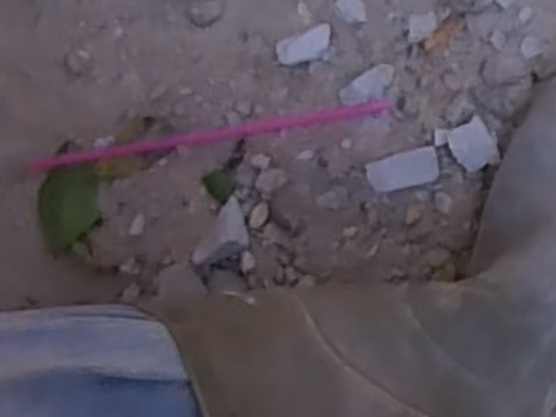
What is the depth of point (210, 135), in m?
0.595
